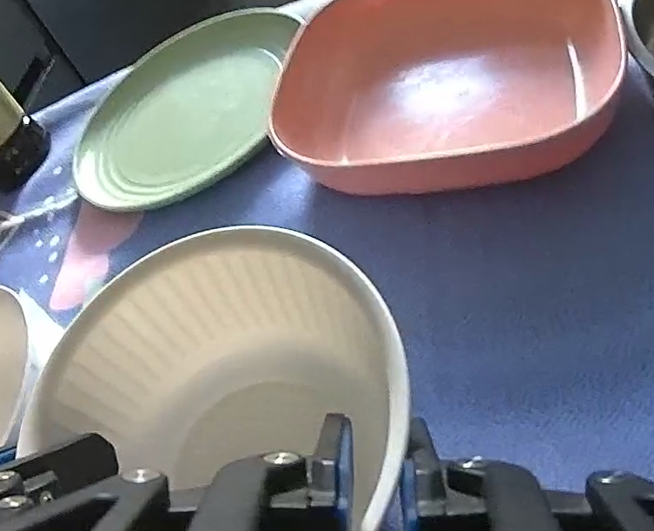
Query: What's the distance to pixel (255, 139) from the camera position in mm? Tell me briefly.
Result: In this image, the depth of pixel (255, 139) is roughly 281 mm.
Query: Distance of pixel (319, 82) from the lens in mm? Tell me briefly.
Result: The camera sees pixel (319, 82) at a depth of 280 mm.
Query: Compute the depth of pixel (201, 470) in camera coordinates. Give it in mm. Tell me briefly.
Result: The depth of pixel (201, 470) is 172 mm.
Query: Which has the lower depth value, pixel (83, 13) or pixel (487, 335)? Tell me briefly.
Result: Of pixel (83, 13) and pixel (487, 335), the shallower in depth is pixel (487, 335).
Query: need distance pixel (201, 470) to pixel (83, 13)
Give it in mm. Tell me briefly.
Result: The segment joining pixel (201, 470) and pixel (83, 13) has a length of 943 mm.
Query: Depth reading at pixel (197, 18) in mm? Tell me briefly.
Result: The camera is separated from pixel (197, 18) by 1361 mm.
